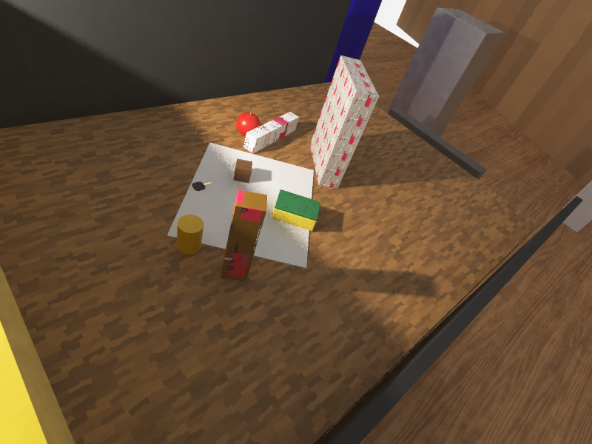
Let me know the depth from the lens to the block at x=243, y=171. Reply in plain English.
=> Depth: 0.895 m.
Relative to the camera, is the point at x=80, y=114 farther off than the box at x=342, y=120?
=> Yes
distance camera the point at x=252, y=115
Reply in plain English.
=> The depth is 1.033 m.
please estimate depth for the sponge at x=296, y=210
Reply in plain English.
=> I'd estimate 0.838 m.
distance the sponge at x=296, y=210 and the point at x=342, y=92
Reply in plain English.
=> I'd say 0.312 m.
